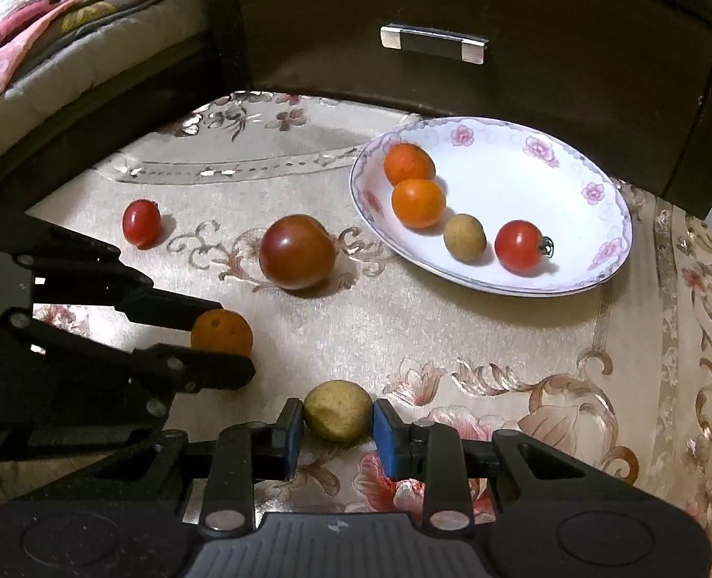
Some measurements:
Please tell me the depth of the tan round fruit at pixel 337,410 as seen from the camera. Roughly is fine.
Approx. 13 centimeters.
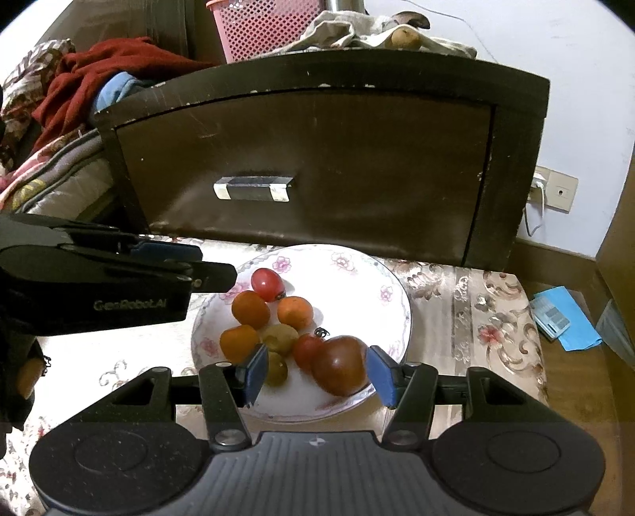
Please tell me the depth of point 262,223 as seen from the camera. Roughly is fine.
Approx. 34 centimeters.
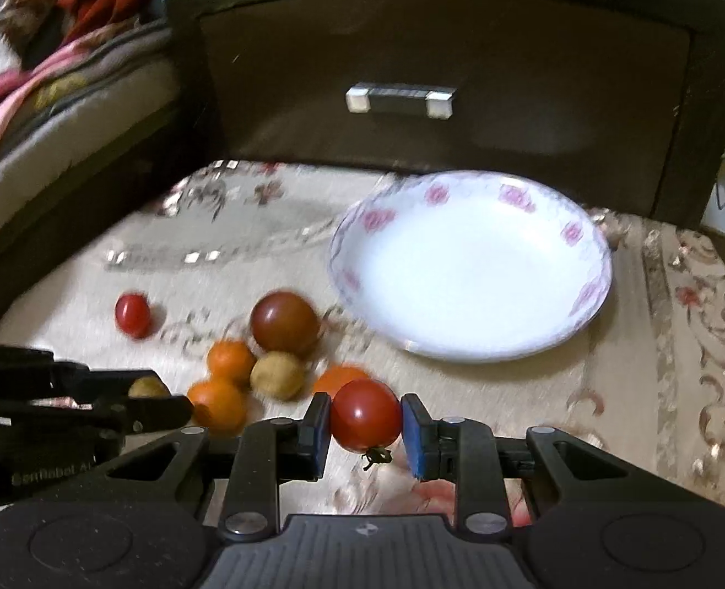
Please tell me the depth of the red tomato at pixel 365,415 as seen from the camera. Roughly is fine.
Approx. 13 centimeters.
